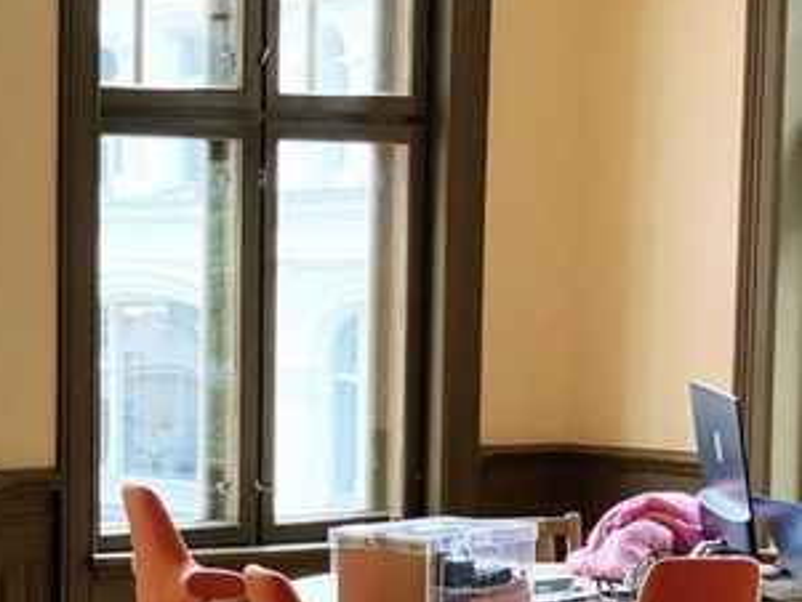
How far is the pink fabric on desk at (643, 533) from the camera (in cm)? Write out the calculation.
Edges: (571, 573), (699, 503)
Real span: about 30.6 cm
Span in the image = sqrt((699 - 571)^2 + (573 - 503)^2) = 146 px
Focal length: about 2880 px
Depth = focal length * real span / span in the image = 2880 * 30.6 / 146 = 603.6 cm
